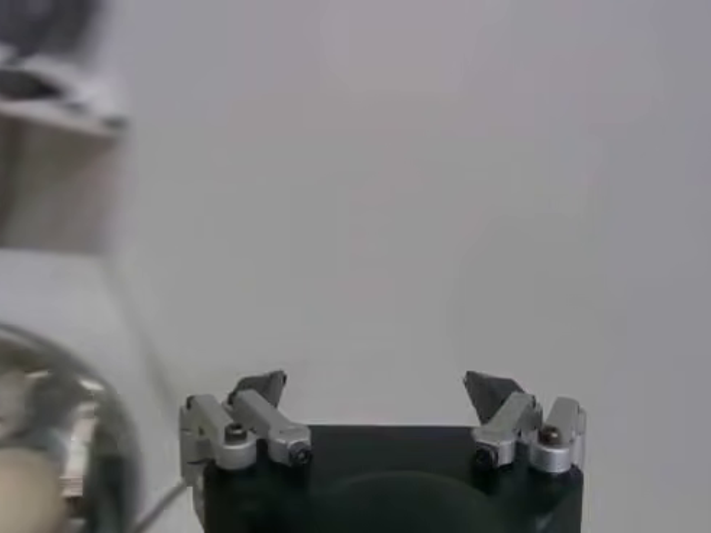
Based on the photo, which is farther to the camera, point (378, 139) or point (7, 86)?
point (7, 86)

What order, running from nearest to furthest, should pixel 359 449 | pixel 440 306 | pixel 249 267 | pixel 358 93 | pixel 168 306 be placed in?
pixel 359 449 → pixel 440 306 → pixel 358 93 → pixel 249 267 → pixel 168 306

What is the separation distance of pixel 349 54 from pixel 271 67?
13.4 cm

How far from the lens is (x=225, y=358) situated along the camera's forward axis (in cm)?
57.9

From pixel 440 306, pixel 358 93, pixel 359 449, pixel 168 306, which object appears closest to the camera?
pixel 359 449

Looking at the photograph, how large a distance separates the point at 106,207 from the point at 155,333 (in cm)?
30.3

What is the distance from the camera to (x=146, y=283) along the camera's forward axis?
74.7 cm

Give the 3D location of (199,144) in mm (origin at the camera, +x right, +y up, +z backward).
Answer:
(-220, 172, -665)

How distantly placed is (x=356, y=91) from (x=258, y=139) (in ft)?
0.54

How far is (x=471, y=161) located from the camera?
1.228 ft

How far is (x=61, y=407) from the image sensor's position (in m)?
0.36

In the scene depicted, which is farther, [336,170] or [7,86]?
[7,86]

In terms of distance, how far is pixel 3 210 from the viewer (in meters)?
1.23

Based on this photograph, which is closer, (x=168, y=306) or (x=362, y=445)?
(x=362, y=445)

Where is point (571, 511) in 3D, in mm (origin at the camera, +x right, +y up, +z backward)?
(62, -70, -135)

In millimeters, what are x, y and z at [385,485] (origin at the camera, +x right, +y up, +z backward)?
(9, -63, -135)

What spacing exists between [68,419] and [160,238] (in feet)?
1.35

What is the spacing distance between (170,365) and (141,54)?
540mm

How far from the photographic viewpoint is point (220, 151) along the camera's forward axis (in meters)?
0.62

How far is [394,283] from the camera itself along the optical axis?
15.97 inches

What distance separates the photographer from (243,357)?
1.813 ft

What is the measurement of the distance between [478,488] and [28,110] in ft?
2.85

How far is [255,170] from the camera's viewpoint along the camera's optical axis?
1.842 ft
